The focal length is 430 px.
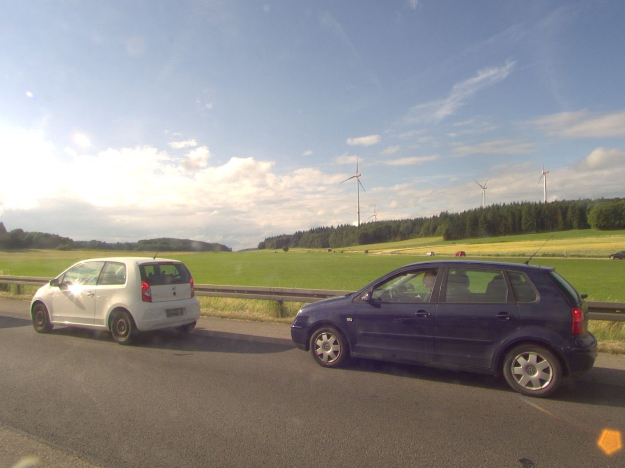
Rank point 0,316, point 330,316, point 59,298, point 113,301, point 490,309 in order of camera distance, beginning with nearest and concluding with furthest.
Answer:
1. point 490,309
2. point 330,316
3. point 113,301
4. point 59,298
5. point 0,316

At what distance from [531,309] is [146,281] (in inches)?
231

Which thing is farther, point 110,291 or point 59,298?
point 59,298

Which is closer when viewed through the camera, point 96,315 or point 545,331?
point 545,331

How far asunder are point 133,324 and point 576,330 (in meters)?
6.32

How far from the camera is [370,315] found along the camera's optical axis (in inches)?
216

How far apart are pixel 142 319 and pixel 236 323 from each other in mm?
2823

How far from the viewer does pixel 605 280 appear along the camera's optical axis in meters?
40.6

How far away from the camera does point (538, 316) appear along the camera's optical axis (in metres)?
4.63

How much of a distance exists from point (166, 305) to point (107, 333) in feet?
5.86

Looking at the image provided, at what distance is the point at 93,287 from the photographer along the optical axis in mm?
7626

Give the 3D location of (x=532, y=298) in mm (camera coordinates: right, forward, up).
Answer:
(2428, 4830, -692)

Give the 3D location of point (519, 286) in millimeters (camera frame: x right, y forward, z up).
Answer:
(2635, 5584, -651)

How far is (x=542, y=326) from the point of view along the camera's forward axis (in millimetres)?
4627

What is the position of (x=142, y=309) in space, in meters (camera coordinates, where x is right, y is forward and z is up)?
(-2.88, 7.13, -1.24)

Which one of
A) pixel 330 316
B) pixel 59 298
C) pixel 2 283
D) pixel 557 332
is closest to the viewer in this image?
pixel 557 332

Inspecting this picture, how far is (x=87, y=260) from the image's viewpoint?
7.97 meters

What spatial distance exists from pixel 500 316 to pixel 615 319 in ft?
12.6

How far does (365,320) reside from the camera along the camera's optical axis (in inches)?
219

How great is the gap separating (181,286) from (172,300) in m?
0.35

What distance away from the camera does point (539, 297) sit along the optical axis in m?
4.76

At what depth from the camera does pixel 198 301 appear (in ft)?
27.2

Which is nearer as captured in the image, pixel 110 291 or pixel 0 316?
pixel 110 291
